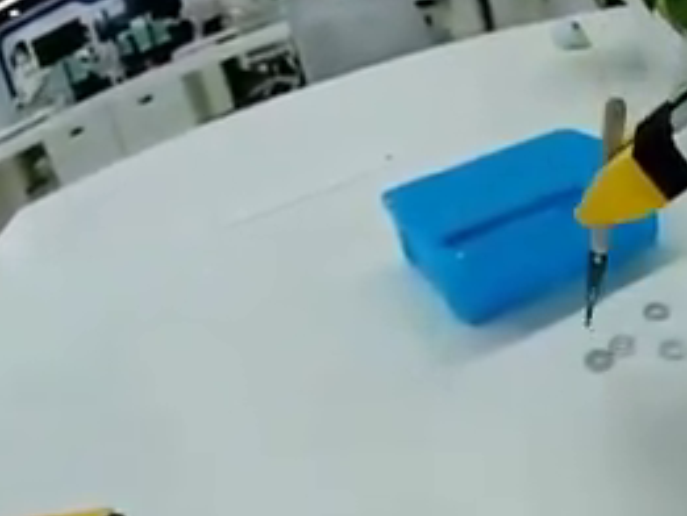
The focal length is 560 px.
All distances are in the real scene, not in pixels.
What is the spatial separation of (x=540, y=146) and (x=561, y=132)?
0.91 inches

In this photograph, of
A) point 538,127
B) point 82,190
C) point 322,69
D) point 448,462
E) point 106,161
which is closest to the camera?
point 448,462

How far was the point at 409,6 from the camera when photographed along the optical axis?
170.8 cm

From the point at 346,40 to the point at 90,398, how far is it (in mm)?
1536

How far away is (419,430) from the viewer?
27.3cm

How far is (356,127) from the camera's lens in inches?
29.61

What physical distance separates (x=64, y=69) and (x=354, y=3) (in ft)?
14.282

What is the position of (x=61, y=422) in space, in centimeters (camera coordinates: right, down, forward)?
(-21.7, 12.2, 36.9)

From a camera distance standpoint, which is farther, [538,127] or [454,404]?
[538,127]

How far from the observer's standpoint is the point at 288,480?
270mm

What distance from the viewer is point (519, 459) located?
0.237 metres

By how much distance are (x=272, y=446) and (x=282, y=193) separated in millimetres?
363

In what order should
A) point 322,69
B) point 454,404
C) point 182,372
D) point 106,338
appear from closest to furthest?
point 454,404 < point 182,372 < point 106,338 < point 322,69

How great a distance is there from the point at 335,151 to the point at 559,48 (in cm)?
48.3

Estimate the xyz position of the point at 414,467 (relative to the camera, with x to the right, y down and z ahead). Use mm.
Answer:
(32, 102, 254)

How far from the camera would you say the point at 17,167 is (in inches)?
131.99

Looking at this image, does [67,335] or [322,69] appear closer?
[67,335]

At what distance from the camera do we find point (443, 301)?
1.180 ft

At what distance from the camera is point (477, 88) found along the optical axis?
2.530 feet

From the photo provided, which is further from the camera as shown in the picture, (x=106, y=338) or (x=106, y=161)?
(x=106, y=161)

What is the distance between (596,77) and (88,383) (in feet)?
2.323

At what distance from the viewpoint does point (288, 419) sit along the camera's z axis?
309mm

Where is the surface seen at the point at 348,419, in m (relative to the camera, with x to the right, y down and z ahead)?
(0.002, 0.088, 0.295)
